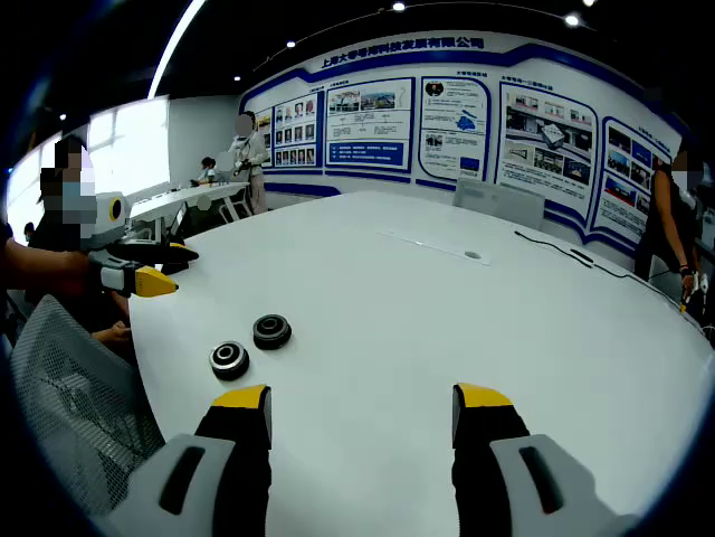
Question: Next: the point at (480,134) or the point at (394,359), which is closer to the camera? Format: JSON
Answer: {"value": "point at (394,359)"}

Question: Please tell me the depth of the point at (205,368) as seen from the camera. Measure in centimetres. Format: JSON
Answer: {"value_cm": 20.0}

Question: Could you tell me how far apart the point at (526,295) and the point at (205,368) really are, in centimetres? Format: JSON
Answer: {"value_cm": 49.5}

